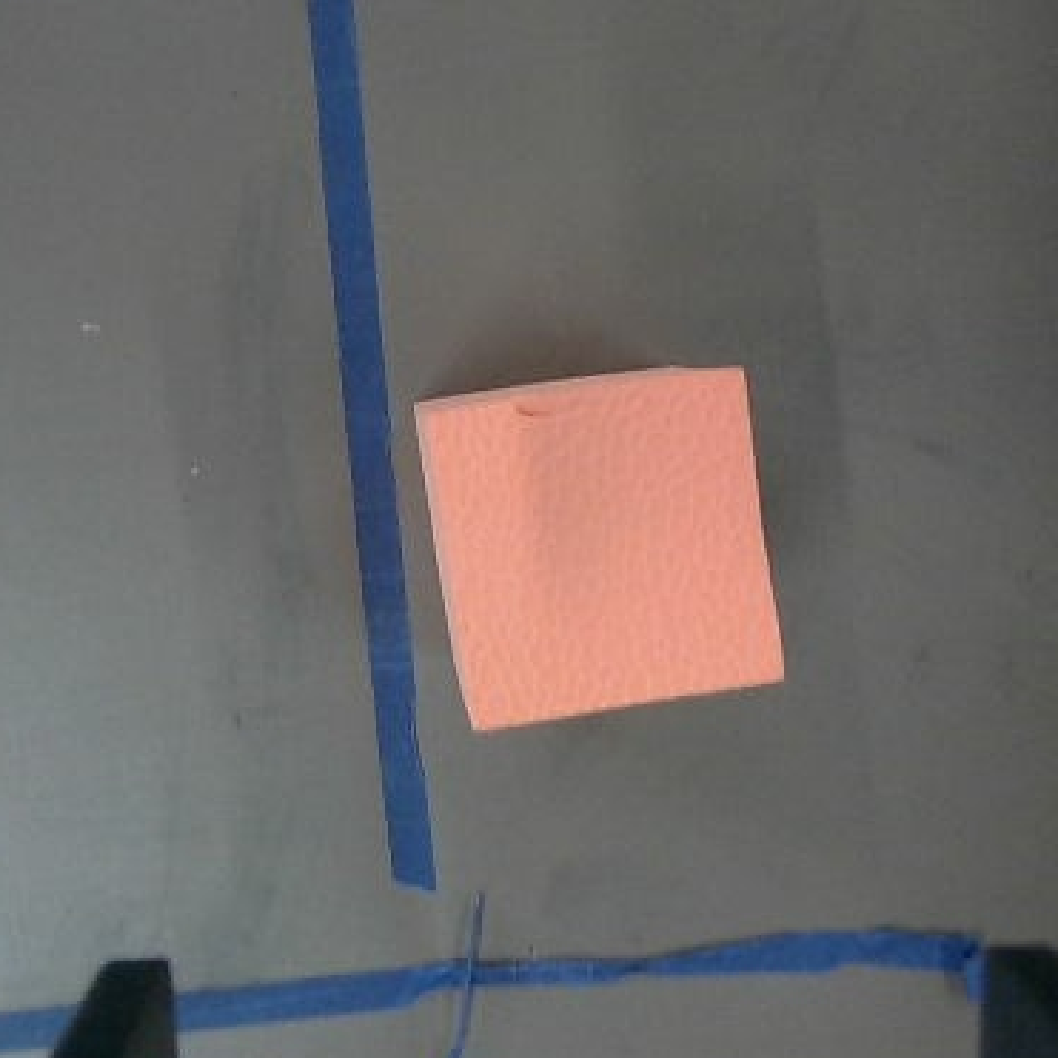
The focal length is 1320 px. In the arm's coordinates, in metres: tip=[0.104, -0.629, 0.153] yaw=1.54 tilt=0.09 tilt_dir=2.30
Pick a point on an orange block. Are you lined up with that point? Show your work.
Orange block: pixel (594, 503)
Where the gripper would land: (487, 727)
Gap right in the image ≈ 0.017 m
Gap up in the image ≈ 0.055 m
Image right, in the arm's axes = (cos(yaw), sin(yaw)) = (cos(1.54), sin(1.54)) = (0.031, 1.000)
Image up, in the arm's axes = (-sin(yaw), cos(yaw)) = (-1.000, 0.031)
Move = gap right · image right + gap up · image up = 0.017 · (0.031, 1.000) + 0.055 · (-1.000, 0.031) = (-0.054, 0.019) m
New position = tip + move = (0.104, -0.629) + (-0.054, 0.019) = (0.050, -0.610) m
Length of the move = √((-0.054)² + 0.019²) = 0.057 m
Lined up (within 0.02 m)? 0.057 ≥ 0.02, so no
